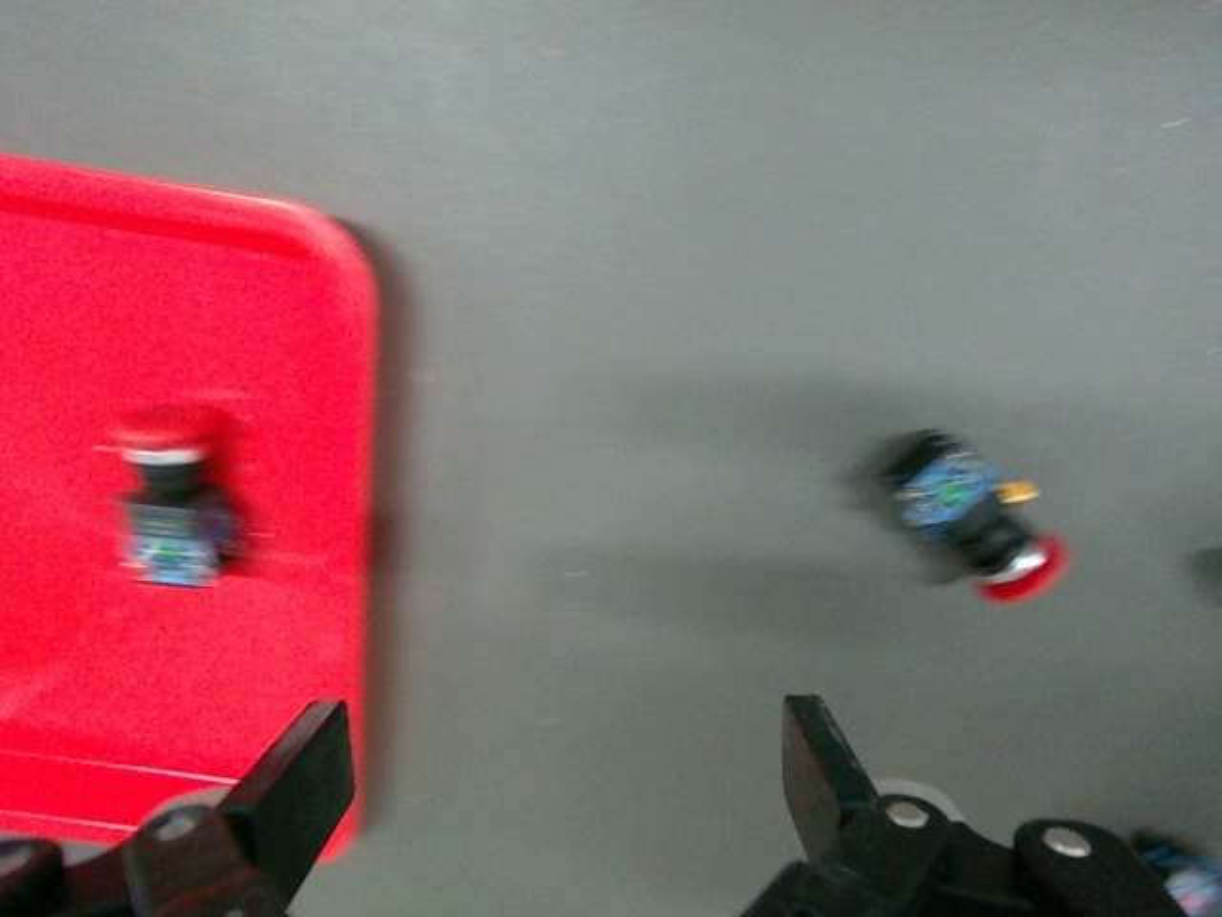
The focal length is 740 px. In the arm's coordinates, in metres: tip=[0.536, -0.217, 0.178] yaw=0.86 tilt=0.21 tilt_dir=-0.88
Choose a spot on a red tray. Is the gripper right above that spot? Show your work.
Red tray: pixel (285, 383)
Going straight down, the gripper lands at: (607, 486)
Error right in the picture ≈ -0.142 m
Error up in the picture ≈ 0.050 m
Picture right, in the arm's axes = (cos(yaw), sin(yaw)) = (cos(0.86), sin(0.86)) = (0.652, 0.758)
Picture up, in the arm's axes = (-sin(yaw), cos(yaw)) = (-0.758, 0.652)
Move = error right × picture right + error up × picture up = -0.142 × (0.652, 0.758) + 0.050 × (-0.758, 0.652) = (-0.130, -0.075) m
Goal = tip + move = (0.536, -0.217) + (-0.130, -0.075) = (0.406, -0.292) m
Length of the move = √((-0.130)² + (-0.075)²) = 0.150 m
Lined up (within 0.02 m)? 0.150 ≥ 0.02, so no
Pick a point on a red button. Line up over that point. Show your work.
Red button: pixel (170, 505)
Going straight down, the gripper lands at: (607, 486)
Error right in the picture ≈ -0.186 m
Error up in the picture ≈ 0.003 m
Picture right, in the arm's axes = (cos(yaw), sin(yaw)) = (cos(0.86), sin(0.86)) = (0.652, 0.758)
Picture up, in the arm's axes = (-sin(yaw), cos(yaw)) = (-0.758, 0.652)
Move = error right × picture right + error up × picture up = -0.186 × (0.652, 0.758) + 0.003 × (-0.758, 0.652) = (-0.124, -0.139) m
Goal = tip + move = (0.536, -0.217) + (-0.124, -0.139) = (0.412, -0.356) m
Length of the move = √((-0.124)² + (-0.139)²) = 0.186 m
Lined up before moving (within 0.02 m)? 0.186 ≥ 0.02, so no
